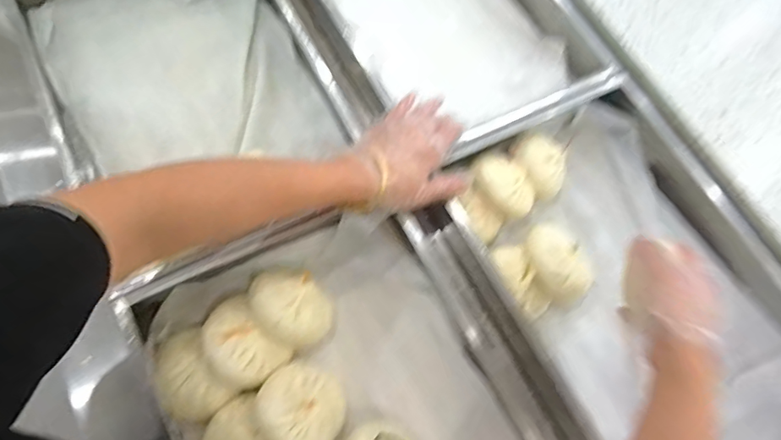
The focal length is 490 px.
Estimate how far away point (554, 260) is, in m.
0.54
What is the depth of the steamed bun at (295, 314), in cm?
51.5
